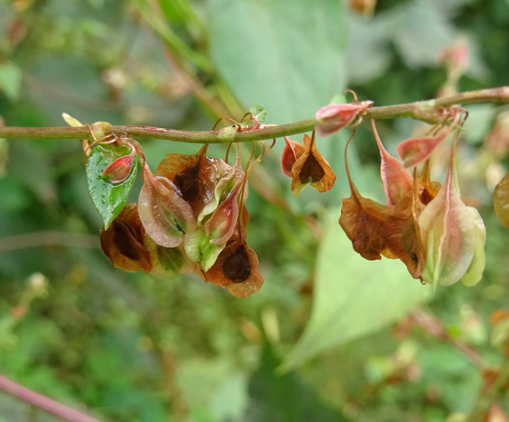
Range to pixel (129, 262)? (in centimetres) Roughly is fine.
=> 6 centimetres
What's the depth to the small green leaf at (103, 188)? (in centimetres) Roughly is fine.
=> 6 centimetres
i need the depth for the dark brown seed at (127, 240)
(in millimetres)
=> 61 millimetres
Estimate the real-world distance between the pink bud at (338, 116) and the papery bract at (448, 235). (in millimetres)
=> 13 millimetres
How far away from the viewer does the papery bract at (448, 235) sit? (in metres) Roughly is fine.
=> 0.05 metres
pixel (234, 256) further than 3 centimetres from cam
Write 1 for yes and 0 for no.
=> 1
